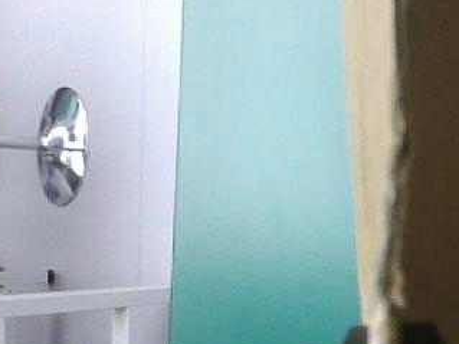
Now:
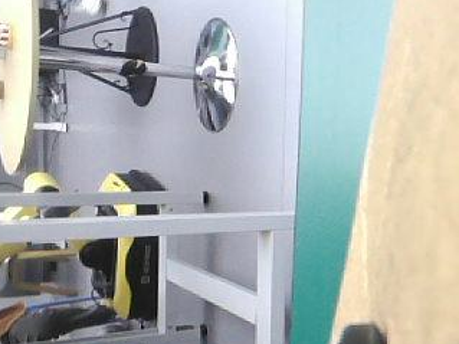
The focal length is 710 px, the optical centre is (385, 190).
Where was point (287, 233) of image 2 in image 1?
[147, 309]
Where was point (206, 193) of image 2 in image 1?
[51, 271]
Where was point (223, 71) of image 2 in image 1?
[72, 141]
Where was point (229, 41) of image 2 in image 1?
[79, 110]
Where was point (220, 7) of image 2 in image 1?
[69, 76]
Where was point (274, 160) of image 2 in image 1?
[129, 233]
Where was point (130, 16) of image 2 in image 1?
out of view
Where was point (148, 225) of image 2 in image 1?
out of view
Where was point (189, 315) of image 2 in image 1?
out of view
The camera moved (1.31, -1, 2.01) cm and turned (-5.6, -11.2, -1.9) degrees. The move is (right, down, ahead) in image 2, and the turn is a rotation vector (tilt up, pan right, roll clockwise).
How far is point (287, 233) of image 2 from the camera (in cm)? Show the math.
Match in image 1: (147, 309)
Lens distortion: small
Without the rotation = (147, 309) rotated by (5.6, 11.2, 1.9) degrees = (293, 229)
Shift in x = 293 - 287 = 6 px, too small to triangulate
Estimated depth: about 205.0 cm
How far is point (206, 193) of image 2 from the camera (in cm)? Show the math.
Match in image 1: (51, 271)
Lens distortion: small
Without the rotation = (51, 271) rotated by (5.6, 11.2, 1.9) degrees = (208, 190)
Shift in y = 190 - 193 = -3 px, too small to triangulate
Estimated depth: about 255.6 cm
